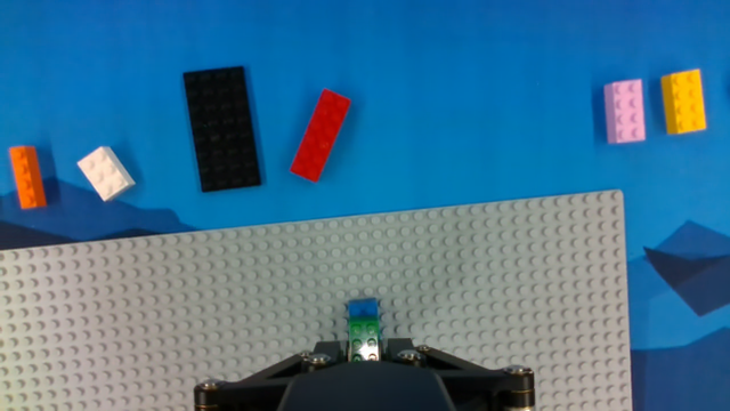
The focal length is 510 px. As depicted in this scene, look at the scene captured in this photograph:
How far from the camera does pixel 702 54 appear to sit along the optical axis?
0.29 meters

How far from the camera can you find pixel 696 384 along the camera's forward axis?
304 millimetres

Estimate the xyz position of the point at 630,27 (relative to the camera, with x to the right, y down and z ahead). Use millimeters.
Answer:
(143, -101, 284)

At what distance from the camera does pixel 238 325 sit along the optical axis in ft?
0.94

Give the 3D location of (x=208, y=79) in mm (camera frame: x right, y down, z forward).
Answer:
(-85, -70, 273)

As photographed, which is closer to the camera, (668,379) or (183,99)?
(183,99)

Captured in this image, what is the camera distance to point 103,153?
0.884 ft

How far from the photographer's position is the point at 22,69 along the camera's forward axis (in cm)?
27.2

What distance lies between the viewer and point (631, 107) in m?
0.28

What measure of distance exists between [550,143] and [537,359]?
12.3 centimetres

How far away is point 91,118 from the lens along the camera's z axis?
10.86 inches

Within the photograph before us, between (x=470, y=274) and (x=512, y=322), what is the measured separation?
0.04 metres

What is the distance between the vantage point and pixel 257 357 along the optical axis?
29.0 cm

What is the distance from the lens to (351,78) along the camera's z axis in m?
0.28

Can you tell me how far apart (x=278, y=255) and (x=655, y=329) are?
221 mm

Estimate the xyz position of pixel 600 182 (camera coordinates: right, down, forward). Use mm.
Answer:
(130, -17, 291)

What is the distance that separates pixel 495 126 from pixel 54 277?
0.26 metres

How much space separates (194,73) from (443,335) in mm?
197
